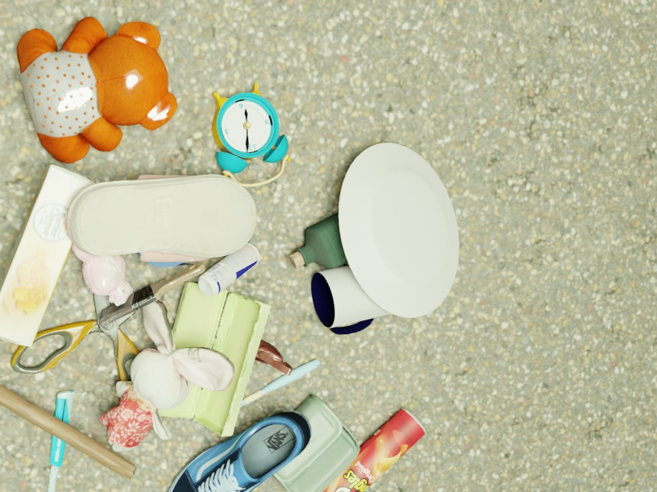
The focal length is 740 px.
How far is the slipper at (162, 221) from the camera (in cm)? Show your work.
Edge pixels: (67, 217), (257, 217)
True size parallel to the image plane: about 23.2 cm
Size in pixels = 257 - 67 = 190 px
Depth = focal length * true size / size in pixels = 740 * 23.2 / 190 = 90.4 cm
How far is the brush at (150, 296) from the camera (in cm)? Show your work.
Edge pixels: (97, 325), (198, 264)
True size parallel to the image plane: about 15.0 cm
Size in pixels = sqrt((198 - 97)^2 + (325 - 264)^2) = 118 px
Depth = focal length * true size / size in pixels = 740 * 15.0 / 118 = 94.1 cm
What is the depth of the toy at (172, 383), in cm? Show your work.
Edge pixels: (199, 347), (114, 450)
True size parallel to the image plane: about 16.9 cm
Size in pixels = sqrt((199 - 114)^2 + (450 - 347)^2) = 134 px
Depth = focal length * true size / size in pixels = 740 * 16.9 / 134 = 93.3 cm
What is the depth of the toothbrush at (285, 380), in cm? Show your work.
Edge pixels: (241, 401), (320, 362)
True size parallel to the image plane: about 12.3 cm
Size in pixels = sqrt((320 - 241)^2 + (401 - 362)^2) = 88 px
Depth = focal length * true size / size in pixels = 740 * 12.3 / 88 = 103.4 cm
